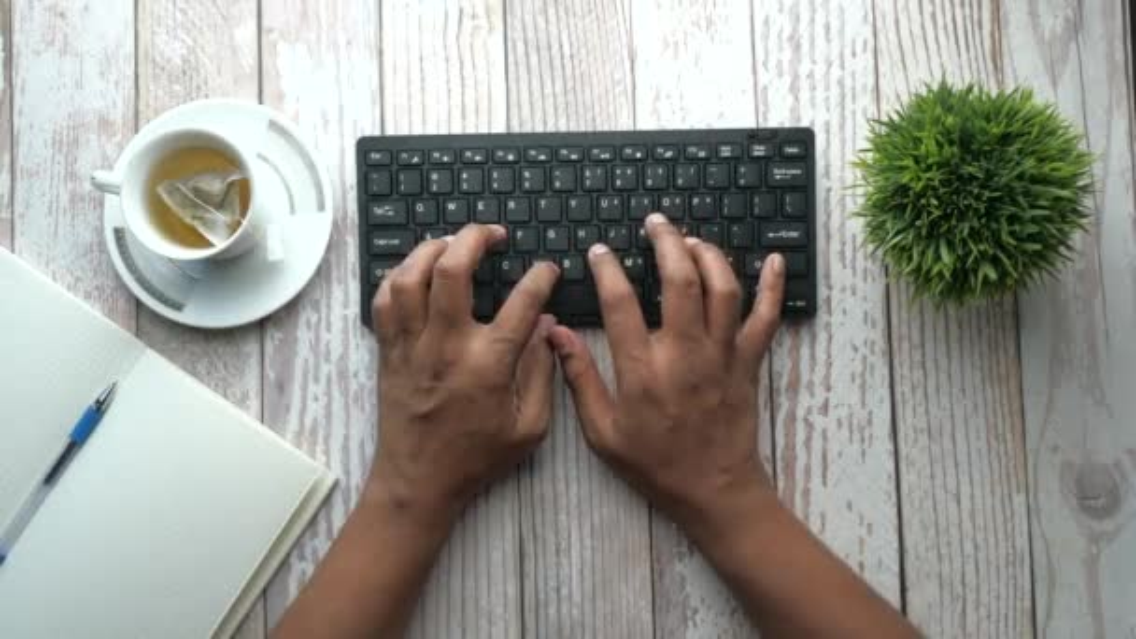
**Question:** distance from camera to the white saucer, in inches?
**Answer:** about 33.3 inches

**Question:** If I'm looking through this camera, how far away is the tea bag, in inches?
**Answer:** about 32.0 inches

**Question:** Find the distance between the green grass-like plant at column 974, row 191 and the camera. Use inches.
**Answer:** about 29.7 inches

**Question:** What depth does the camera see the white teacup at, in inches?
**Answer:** about 31.2 inches

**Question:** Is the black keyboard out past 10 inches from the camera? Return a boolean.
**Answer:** true

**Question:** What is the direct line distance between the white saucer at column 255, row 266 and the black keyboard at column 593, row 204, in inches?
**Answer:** about 8.5 inches

